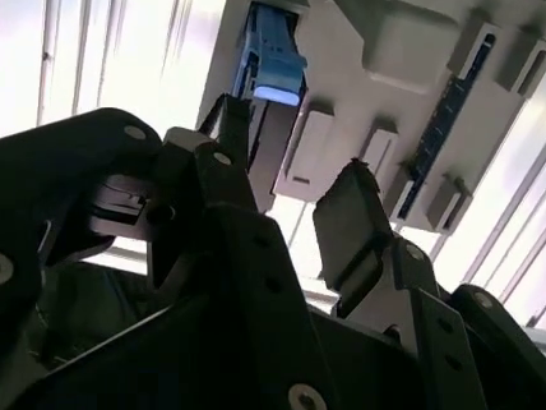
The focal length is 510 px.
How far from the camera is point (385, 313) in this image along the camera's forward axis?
10.6 cm

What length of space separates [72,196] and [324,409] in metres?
0.055

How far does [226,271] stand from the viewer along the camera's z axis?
0.083m

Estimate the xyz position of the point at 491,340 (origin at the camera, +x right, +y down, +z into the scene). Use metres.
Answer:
(0.046, 0.028, 0.108)

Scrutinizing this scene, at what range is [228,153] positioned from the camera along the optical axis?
0.386 feet

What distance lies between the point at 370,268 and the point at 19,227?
80mm

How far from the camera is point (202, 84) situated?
0.343m

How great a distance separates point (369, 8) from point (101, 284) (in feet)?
4.454

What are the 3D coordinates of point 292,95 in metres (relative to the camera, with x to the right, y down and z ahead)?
(0.007, -0.039, 0.177)

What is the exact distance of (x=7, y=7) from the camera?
31.5 cm

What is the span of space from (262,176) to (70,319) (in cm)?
147.8

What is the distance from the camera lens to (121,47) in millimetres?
330

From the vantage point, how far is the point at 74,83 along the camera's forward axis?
0.341 metres

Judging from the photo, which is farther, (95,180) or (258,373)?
(95,180)

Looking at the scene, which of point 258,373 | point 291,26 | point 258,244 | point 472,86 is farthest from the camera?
point 472,86

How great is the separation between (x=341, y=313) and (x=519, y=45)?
0.879ft

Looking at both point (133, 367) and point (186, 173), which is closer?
point (133, 367)

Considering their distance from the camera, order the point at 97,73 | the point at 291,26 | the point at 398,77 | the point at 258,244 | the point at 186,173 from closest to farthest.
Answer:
the point at 258,244 < the point at 186,173 < the point at 398,77 < the point at 291,26 < the point at 97,73

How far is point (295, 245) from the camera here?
41.6cm

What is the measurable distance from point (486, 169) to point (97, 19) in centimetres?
29.6

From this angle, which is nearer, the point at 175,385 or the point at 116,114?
the point at 175,385

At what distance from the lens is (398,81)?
0.640 feet

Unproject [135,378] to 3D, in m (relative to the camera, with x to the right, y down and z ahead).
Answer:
(-0.018, 0.023, 0.066)
